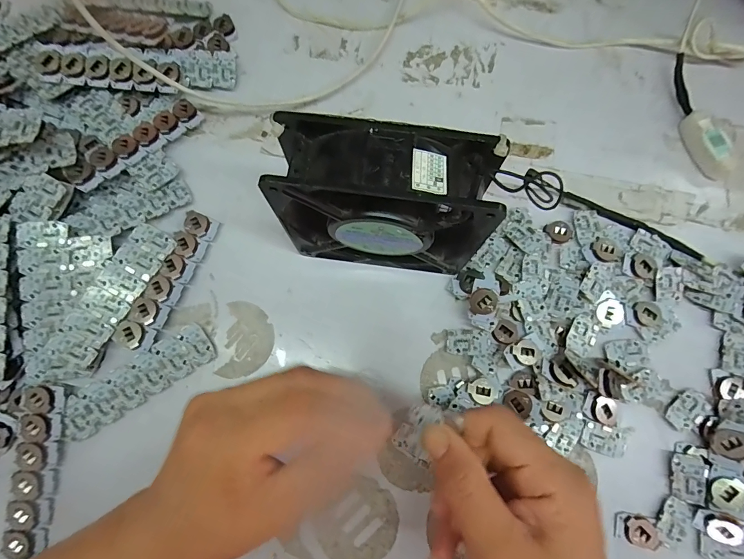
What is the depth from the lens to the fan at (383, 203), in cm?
23.7
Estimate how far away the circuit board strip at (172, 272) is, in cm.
28.2
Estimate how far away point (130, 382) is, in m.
0.267
